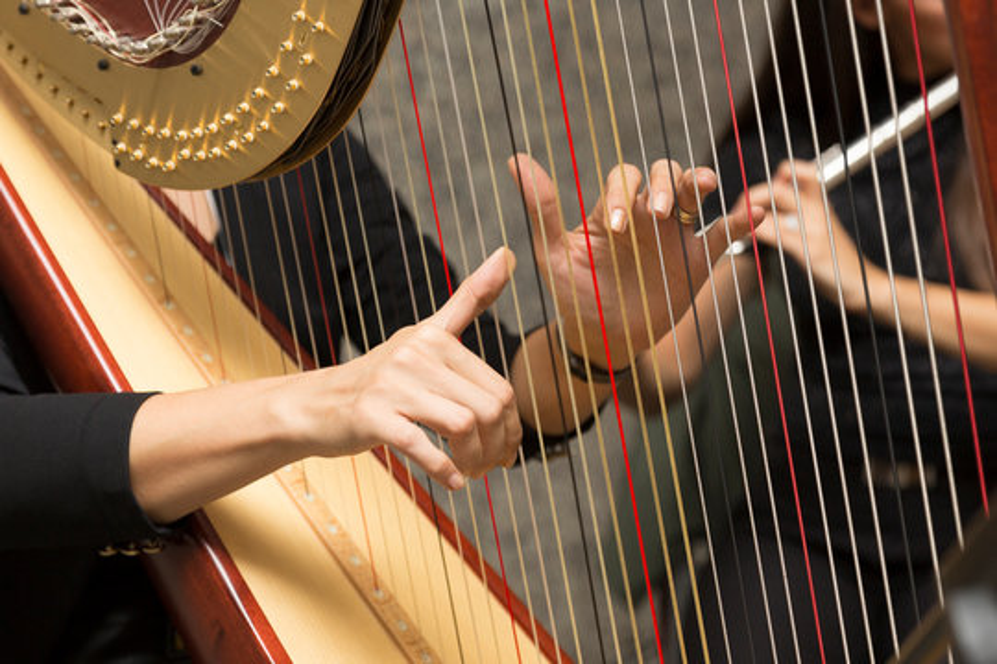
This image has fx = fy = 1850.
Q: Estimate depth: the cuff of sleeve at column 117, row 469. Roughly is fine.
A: Roughly 1.3 m.
